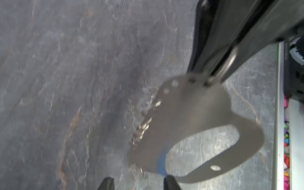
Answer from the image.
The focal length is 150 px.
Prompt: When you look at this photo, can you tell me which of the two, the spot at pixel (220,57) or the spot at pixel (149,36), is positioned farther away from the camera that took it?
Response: The spot at pixel (149,36).

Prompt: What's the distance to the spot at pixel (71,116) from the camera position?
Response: 23.9 cm.

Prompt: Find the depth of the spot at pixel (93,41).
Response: 31.1 cm.

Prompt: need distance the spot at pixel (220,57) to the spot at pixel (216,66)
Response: 0.5 cm.

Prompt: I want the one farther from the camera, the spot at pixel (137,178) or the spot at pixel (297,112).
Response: The spot at pixel (297,112).

